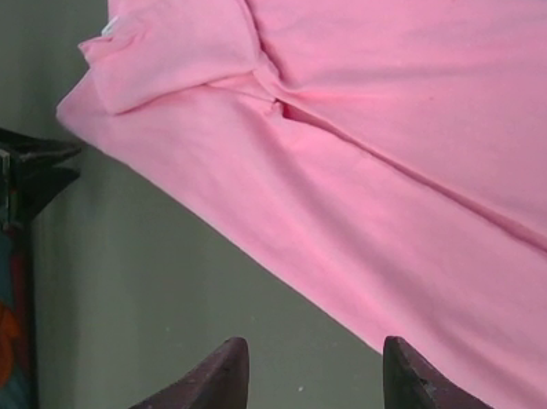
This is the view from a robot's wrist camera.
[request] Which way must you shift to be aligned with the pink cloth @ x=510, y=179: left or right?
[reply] Right.
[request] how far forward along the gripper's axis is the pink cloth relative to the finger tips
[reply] Approximately 15.4cm.
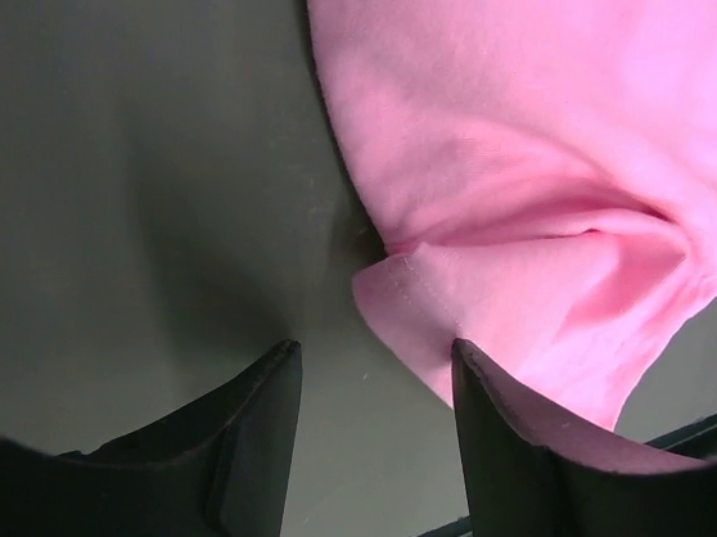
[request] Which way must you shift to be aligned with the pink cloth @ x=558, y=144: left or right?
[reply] Right.
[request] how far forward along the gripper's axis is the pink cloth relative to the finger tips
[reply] Approximately 5.4cm.
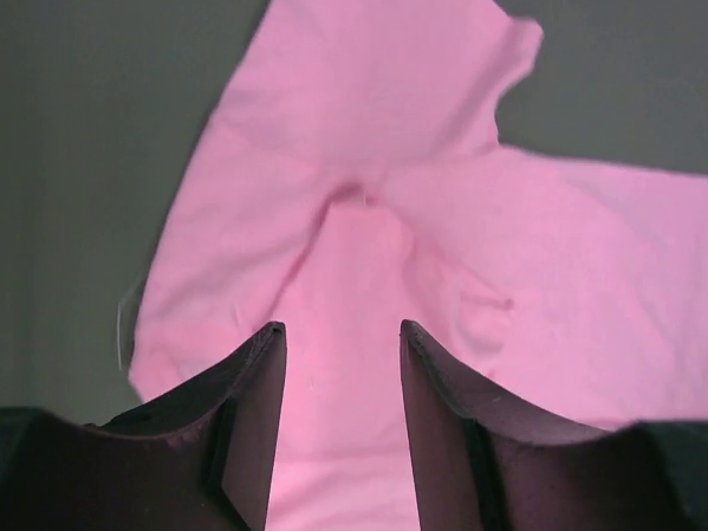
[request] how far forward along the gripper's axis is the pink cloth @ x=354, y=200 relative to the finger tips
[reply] Approximately 14.9cm.
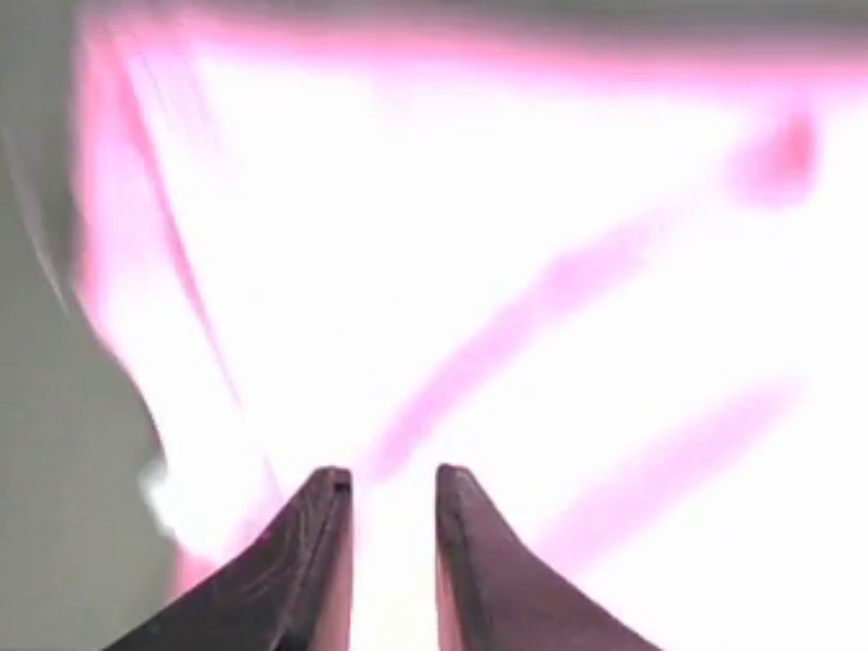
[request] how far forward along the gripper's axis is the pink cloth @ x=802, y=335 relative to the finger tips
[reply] Approximately 10.8cm.
